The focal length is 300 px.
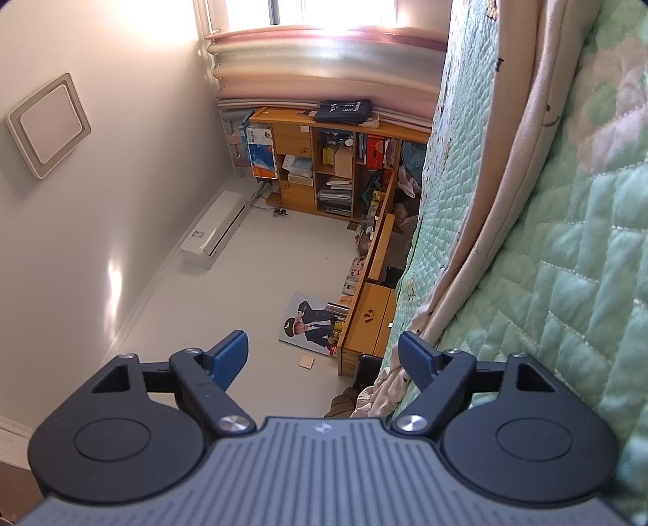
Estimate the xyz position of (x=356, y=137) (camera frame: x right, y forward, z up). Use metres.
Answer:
(0.239, 2.133, 0.955)

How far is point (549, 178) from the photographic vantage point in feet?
0.284

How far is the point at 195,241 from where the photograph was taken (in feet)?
8.227

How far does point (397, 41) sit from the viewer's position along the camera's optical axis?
1.640m

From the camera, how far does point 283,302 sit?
90.99 inches

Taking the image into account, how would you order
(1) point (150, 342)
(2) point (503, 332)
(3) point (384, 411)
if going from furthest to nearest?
(1) point (150, 342) > (3) point (384, 411) > (2) point (503, 332)

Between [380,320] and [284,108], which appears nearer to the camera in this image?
[380,320]

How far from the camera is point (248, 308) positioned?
2283 millimetres

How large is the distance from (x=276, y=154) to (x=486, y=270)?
2.553 metres

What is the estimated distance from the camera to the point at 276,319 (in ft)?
7.266

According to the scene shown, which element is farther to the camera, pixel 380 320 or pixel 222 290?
pixel 222 290

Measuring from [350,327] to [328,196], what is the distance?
1423mm

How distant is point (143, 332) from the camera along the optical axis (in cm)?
214.4

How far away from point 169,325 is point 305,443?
252.9 cm

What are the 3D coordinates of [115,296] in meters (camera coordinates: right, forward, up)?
(-1.671, 1.984, -0.256)

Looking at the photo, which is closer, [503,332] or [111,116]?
[503,332]

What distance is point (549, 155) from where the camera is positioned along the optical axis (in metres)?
0.087

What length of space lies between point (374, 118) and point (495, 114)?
2203mm

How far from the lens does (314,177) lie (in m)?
2.521

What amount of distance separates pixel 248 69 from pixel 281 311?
81.89 inches

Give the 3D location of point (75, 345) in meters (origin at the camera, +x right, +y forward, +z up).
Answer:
(-1.842, 1.607, -0.603)

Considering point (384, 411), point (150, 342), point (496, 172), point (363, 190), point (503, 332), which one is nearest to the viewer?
point (503, 332)

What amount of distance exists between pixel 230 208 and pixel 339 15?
1.988 m
